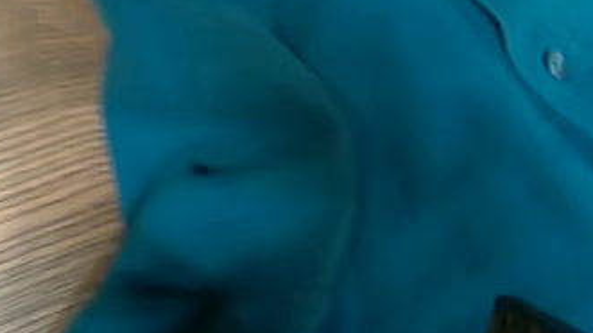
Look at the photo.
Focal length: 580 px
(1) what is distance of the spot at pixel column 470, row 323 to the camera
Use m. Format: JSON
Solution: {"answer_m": 0.230}
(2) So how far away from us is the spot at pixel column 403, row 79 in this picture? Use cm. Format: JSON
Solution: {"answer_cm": 22.3}
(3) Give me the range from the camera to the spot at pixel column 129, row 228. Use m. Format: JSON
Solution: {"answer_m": 0.184}
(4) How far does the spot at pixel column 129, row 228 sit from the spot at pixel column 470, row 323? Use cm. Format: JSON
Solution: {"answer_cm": 13.0}
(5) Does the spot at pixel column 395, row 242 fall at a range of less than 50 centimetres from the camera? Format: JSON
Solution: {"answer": true}
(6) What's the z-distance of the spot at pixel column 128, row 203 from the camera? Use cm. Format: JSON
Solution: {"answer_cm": 18.3}
